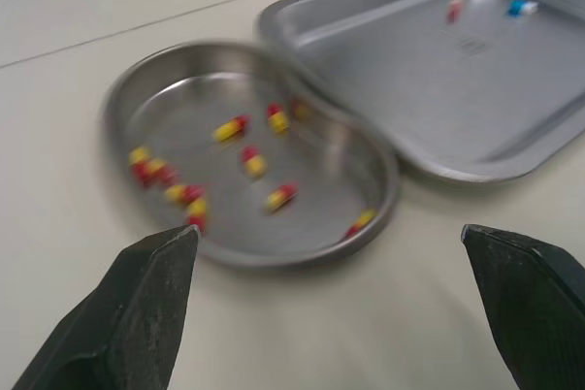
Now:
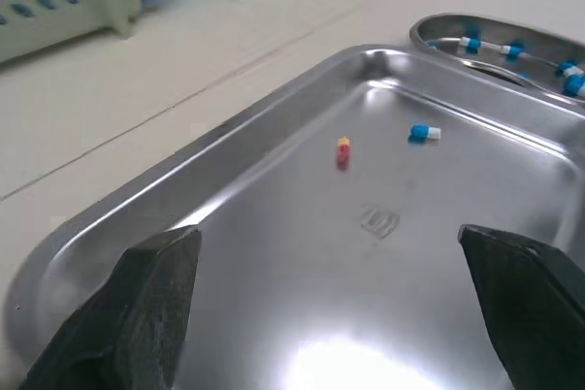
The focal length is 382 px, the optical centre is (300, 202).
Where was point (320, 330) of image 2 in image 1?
[423, 82]
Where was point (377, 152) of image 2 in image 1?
[479, 15]
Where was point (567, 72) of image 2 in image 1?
out of view
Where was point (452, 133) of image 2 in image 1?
[542, 12]
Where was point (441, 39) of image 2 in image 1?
out of view
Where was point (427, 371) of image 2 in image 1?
[488, 108]
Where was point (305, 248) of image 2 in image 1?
[418, 50]
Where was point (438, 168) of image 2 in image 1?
[524, 29]
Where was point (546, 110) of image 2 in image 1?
out of view
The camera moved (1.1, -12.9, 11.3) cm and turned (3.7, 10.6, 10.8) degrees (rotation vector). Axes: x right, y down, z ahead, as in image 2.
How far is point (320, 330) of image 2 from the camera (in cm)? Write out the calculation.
Same point in image 1: (423, 82)
Lens distortion: small
With the camera's turn undone = (423, 82) rotated by (-3.7, -10.6, -10.8) degrees = (327, 99)
Shift in y = 99 − 330 = -231 px
Pixels from centre = 99 − 202 = -103 px
Depth = (focal length × move down − pixels from centre × move ahead) / shift = (382 × (-12.9) − (-103) × 11.3) / (-231) = (-4927.8 − (-1163.9)) / (-231) = -3763.9 / (-231) = 16.3 cm
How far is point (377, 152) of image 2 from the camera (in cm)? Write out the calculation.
Same point in image 1: (479, 15)
Lens distortion: small
With the camera's turn undone = (479, 15) rotated by (-3.7, -10.6, -10.8) degrees = (364, 33)
Shift in y = 33 − 152 = -119 px
Pixels from centre = 33 − 202 = -169 px
Depth = (focal length × move down − pixels from centre × move ahead) / shift = (382 × (-12.9) − (-169) × 11.3) / (-119) = (-4927.8 − (-1909.7)) / (-119) = -3018.1 / (-119) = 25.4 cm
